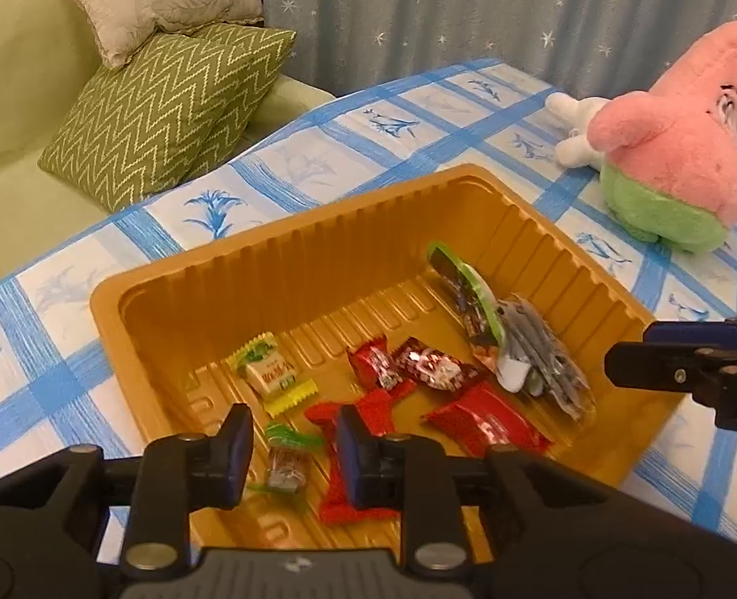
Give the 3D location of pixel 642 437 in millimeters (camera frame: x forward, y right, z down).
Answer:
(213, 140, 68)

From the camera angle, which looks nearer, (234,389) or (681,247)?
(234,389)

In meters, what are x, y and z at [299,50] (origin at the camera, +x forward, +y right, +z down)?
(1.051, -0.148, -0.587)

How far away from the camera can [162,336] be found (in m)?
0.241

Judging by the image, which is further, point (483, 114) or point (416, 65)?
point (416, 65)

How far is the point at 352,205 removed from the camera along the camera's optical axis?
0.290 m

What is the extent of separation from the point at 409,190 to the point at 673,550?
0.276 m

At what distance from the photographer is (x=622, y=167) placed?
403 mm

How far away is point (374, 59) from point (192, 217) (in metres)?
0.732

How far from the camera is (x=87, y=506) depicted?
0.226ft

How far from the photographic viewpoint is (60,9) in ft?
2.517

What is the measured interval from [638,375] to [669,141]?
0.291 metres

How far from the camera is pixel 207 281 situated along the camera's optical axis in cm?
24.6

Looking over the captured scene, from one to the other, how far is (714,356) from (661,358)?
25 millimetres

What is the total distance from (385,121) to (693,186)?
0.317m

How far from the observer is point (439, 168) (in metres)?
0.453

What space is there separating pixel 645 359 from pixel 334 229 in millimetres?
183

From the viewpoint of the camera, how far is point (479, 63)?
0.708m

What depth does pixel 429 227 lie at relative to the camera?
33.5 centimetres

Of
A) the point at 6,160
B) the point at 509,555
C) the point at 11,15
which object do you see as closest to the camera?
the point at 509,555

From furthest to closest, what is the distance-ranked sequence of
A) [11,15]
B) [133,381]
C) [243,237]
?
[11,15] > [243,237] > [133,381]

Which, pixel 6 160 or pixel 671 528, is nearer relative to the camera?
pixel 671 528

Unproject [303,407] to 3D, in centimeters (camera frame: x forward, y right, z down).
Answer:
(26.5, -3.5, 5.9)
